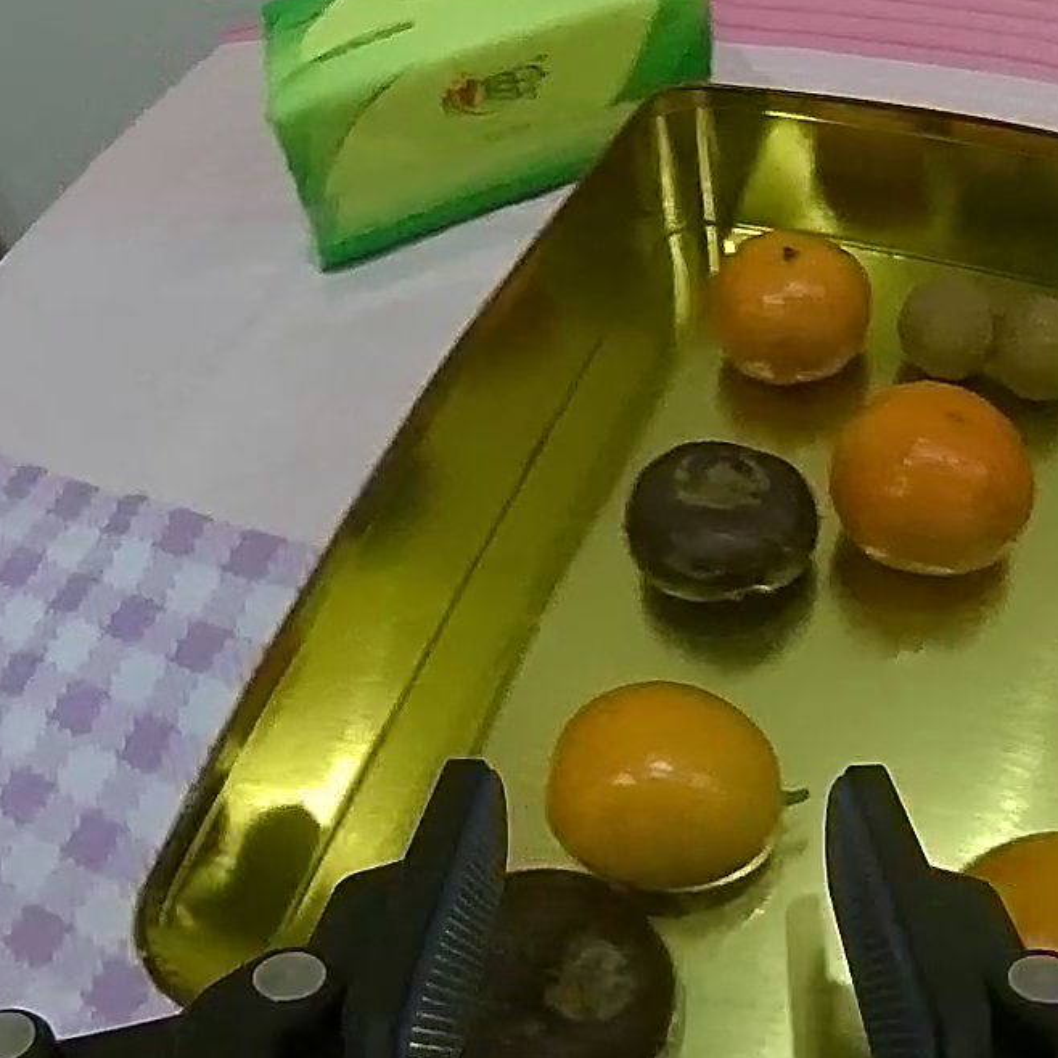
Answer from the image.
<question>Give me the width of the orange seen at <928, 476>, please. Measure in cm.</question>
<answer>3.9 cm</answer>
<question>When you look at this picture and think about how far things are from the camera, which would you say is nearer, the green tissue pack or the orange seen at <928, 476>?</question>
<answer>the orange</answer>
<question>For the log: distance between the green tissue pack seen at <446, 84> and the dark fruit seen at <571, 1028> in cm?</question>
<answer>24.0 cm</answer>
